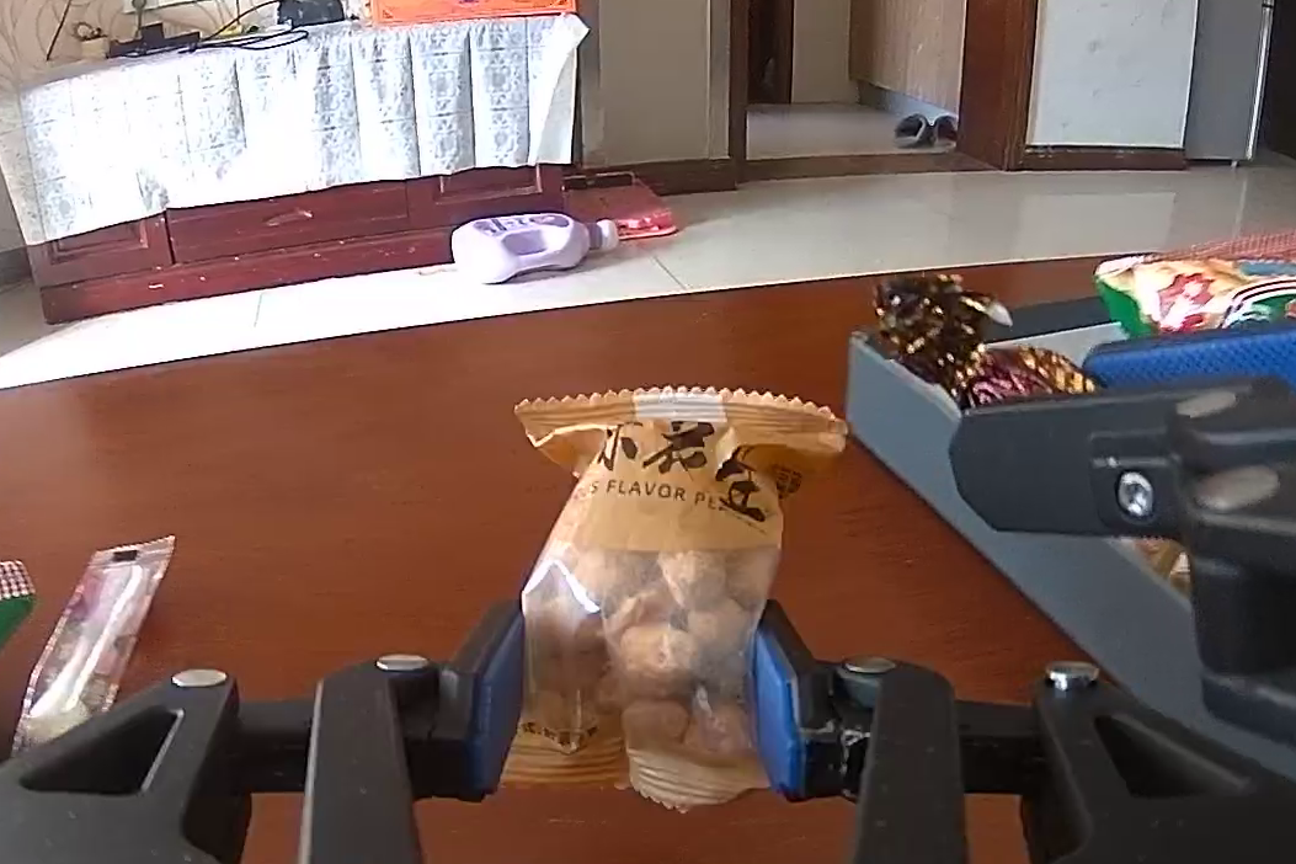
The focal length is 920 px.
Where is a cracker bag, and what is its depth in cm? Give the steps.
Location: (655, 570)
Edge pixels: (668, 804), (682, 389)
Size in pixels = √((682 − 668)² + (804 − 389)²) = 415 px
Real size ≈ 7.1 cm
Distance from the camera = focal length × real size ÷ size in pixels = 920 × 7.1 ÷ 415 = 15.7 cm
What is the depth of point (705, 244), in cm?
218.1
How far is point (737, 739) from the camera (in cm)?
14.1
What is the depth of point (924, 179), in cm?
274.6
